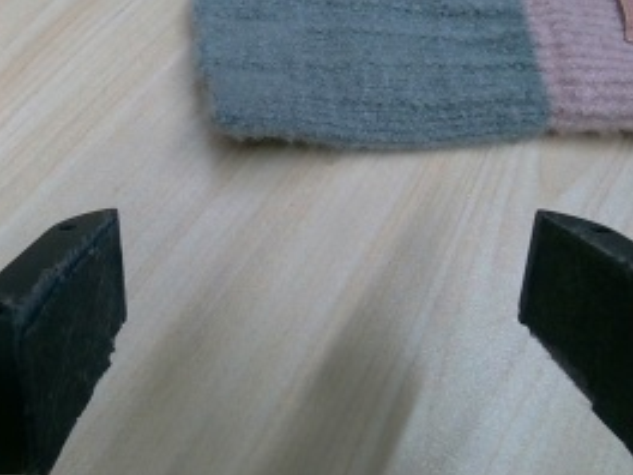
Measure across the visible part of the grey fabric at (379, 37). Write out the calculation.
True size ~ 9.9 cm
Edge pixels: (197, 36), (528, 39)
Apparent size = sqrt((528 - 197)**2 + (39 - 36)**2) = 331 px
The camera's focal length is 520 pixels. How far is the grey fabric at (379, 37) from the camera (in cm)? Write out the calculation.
Depth = focal length * true size / apparent size = 520 * 9.9 / 331 = 15.6 cm
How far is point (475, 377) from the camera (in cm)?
12.5
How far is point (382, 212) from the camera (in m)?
0.14
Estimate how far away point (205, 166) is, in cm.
14.4
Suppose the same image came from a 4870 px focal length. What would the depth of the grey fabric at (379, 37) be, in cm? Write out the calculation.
Depth = focal length * true size / apparent size = 4870 * 9.9 / 331 = 145.7 cm
